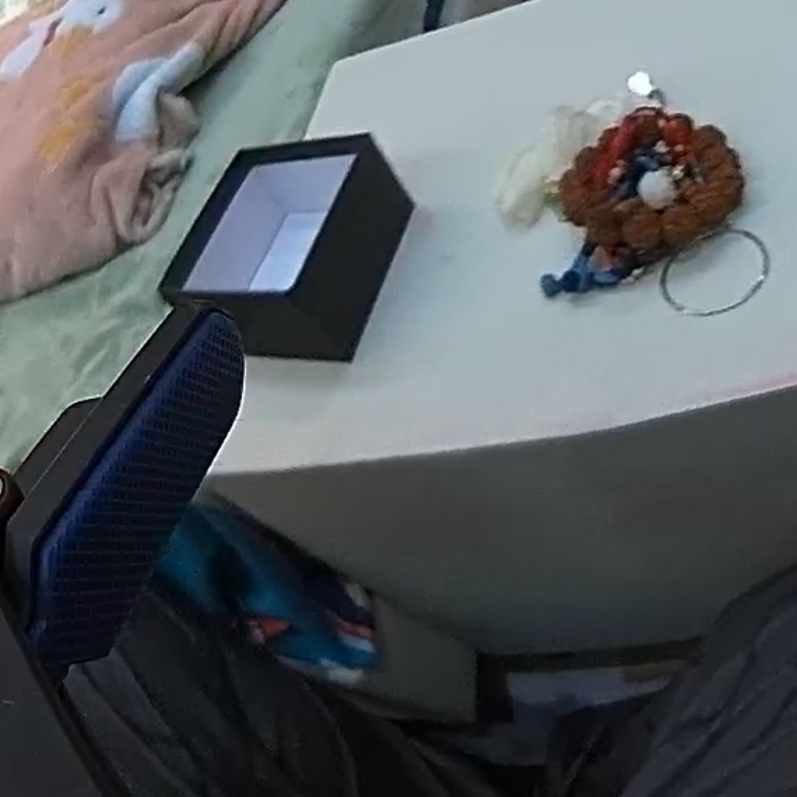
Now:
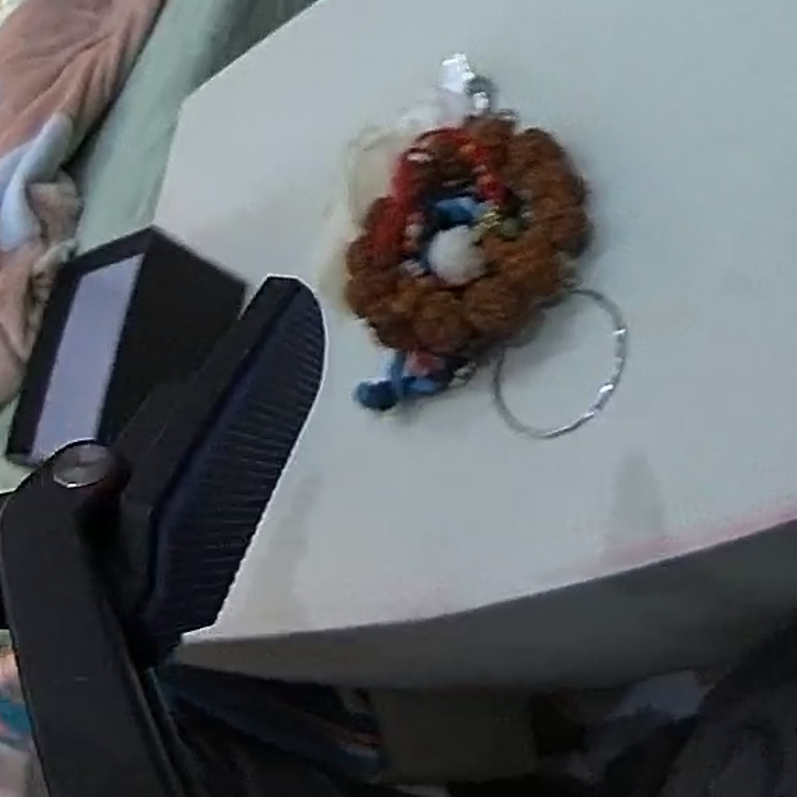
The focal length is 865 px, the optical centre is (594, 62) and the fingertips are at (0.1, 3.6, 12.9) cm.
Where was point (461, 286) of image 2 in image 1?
[659, 208]
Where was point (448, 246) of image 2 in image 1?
[653, 181]
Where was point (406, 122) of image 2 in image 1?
[599, 106]
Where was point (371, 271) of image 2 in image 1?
[587, 189]
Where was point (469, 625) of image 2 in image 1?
[614, 441]
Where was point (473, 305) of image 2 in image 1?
[669, 219]
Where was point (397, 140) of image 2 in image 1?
[595, 115]
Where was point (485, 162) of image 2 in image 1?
[676, 138]
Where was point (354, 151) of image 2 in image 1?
[560, 115]
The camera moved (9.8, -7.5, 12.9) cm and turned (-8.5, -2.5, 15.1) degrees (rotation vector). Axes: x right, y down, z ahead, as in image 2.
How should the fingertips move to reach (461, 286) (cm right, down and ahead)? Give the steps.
In image 1: (659, 208)
Lens distortion: small
With the camera's turn undone = (659, 208) rotated by (8.5, 2.5, -15.1) degrees = (715, 54)
Parallax in x = 715 - 461 = 254 px
Pixels from centre = 715 - 594 = 121 px
Depth = (focal length * move right - pixels from centre * move ahead) / parallax = (865 * 9.8 - 121 * 12.9) / 254 = (8477 - 1560.9) / 254 = 6916.1 / 254 = 27.2 cm
Right of the camera ≈ -4.3 cm
Down from the camera ≈ 7.3 cm
From the fingertips = (right, down, depth) - fingertips = (-4.3, 7.3, 27.2) - (0.1, 3.6, 12.9) = (-4.4, 3.7, 14.3) cm
Between the fingers? no
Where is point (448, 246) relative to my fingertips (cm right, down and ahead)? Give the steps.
In image 1: (653, 181)
Lens distortion: small
With the camera's turn undone = (653, 181) rotated by (8.5, 2.5, -15.1) degrees = (702, 29)
Parallax in x = 702 - 448 = 254 px
Pixels from centre = 702 - 594 = 108 px
Depth = (focal length * move right - pixels from centre * move ahead) / parallax = (865 * 9.8 - 108 * 12.9) / 254 = (8477 - 1393.2) / 254 = 7083.8 / 254 = 27.9 cm
Right of the camera ≈ -4.8 cm
Down from the camera ≈ 6.1 cm
From the fingertips = (right, down, depth) - fingertips = (-4.8, 6.1, 27.9) - (0.1, 3.6, 12.9) = (-4.9, 2.5, 15.0) cm
Between the fingers? no
